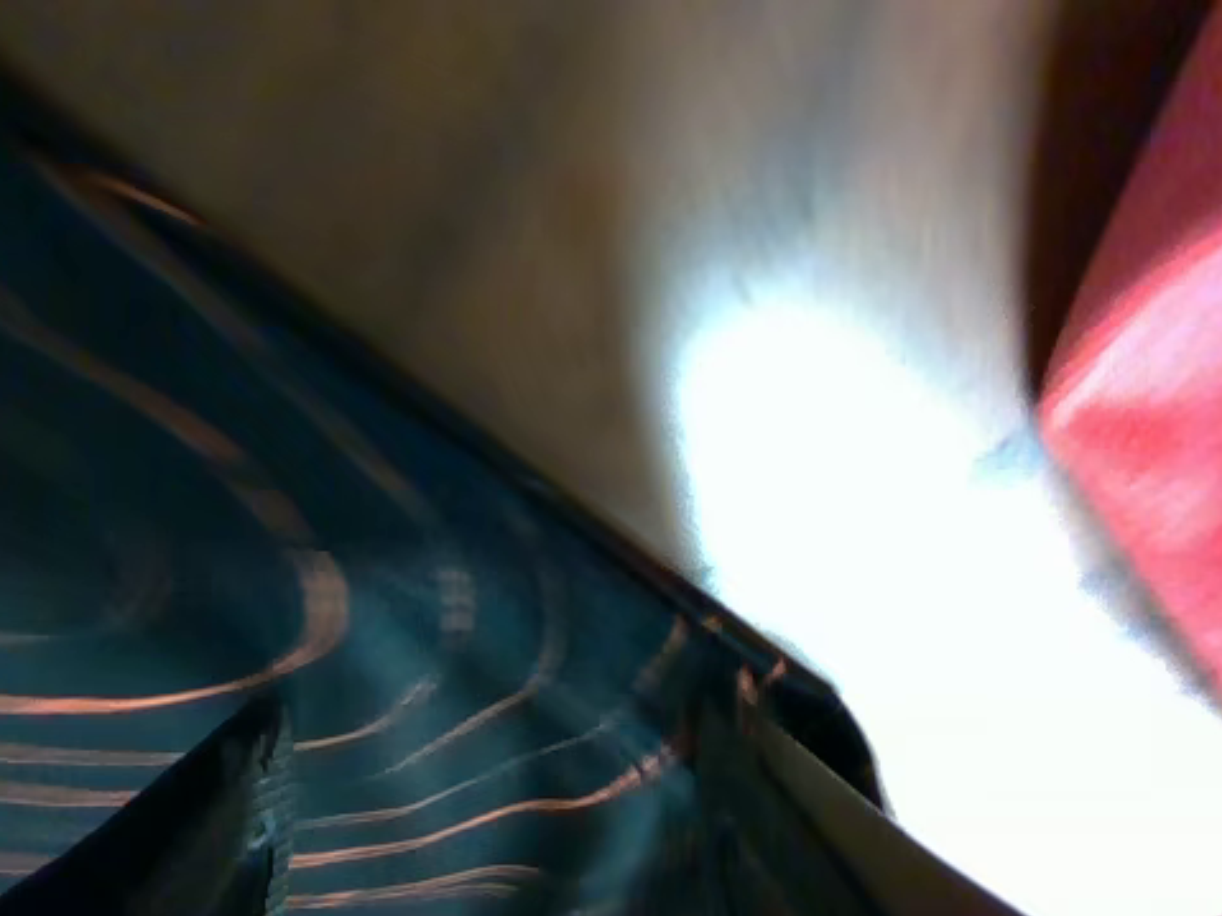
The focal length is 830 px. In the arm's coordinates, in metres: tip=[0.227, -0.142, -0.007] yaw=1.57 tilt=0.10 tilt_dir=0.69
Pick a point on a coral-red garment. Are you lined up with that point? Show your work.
Coral-red garment: pixel (1179, 378)
Going straight down, the gripper lands at: (484, 708)
Gap right in the image ~ 0.066 m
Gap up in the image ~ 0.045 m
Image right, in the arm's axes = (cos(yaw), sin(yaw)) = (cos(1.57), sin(1.57)) = (0.001, 1.000)
Image up, in the arm's axes = (-sin(yaw), cos(yaw)) = (-1.000, 0.001)
Move = gap right * image right + gap up * image up = 0.066 * (0.001, 1.000) + 0.045 * (-1.000, 0.001) = (-0.045, 0.066) m
Target = tip + move = (0.227, -0.142) + (-0.045, 0.066) = (0.182, -0.076) m
Length of the move = sqrt((-0.045)**2 + 0.066**2) = 0.080 m
Lined up (within 0.02 m)? 0.080 >= 0.02, so no
